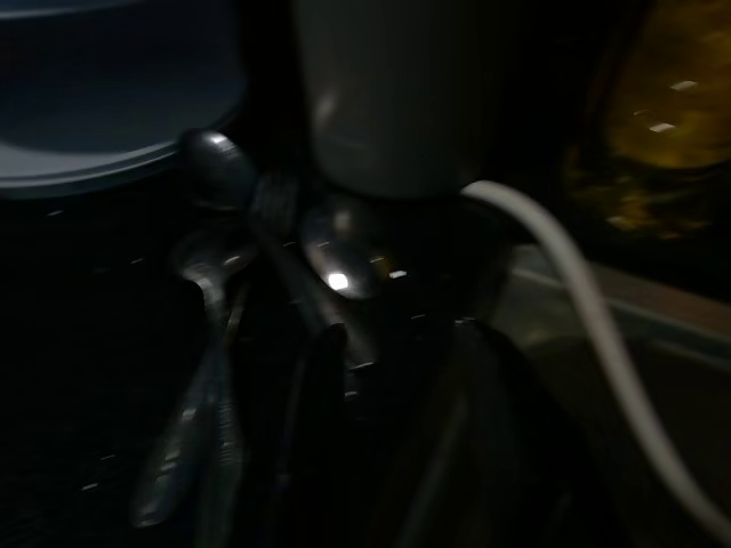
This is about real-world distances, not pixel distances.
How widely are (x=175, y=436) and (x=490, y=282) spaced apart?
5.92 inches

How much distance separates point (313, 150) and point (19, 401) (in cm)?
19.5

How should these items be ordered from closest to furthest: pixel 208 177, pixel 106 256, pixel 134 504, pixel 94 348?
pixel 134 504
pixel 94 348
pixel 106 256
pixel 208 177

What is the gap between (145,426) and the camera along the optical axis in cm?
15.4

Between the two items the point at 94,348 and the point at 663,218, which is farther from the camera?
the point at 663,218

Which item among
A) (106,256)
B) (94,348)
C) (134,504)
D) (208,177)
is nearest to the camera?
(134,504)

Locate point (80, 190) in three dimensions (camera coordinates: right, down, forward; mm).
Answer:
(-162, -45, 262)

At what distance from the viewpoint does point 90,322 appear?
0.610ft

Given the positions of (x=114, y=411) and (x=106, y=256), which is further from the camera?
(x=106, y=256)

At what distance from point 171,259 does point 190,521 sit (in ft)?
0.396

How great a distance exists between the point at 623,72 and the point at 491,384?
8.51 inches

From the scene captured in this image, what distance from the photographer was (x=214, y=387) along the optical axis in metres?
0.164

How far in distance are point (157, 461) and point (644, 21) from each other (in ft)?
0.897

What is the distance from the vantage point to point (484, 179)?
26.7cm

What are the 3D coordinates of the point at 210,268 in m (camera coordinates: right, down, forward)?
(-0.070, 0.000, 0.210)

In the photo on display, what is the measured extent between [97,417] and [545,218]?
0.214m

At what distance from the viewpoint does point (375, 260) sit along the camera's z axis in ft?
0.719

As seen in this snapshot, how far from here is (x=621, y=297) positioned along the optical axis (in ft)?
0.747

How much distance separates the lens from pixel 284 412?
75 millimetres

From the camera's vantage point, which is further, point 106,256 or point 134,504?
point 106,256

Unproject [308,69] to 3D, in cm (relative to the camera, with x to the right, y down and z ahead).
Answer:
(-2.9, -10.8, 24.8)

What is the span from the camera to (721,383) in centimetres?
21.2

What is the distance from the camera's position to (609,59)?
23.2cm
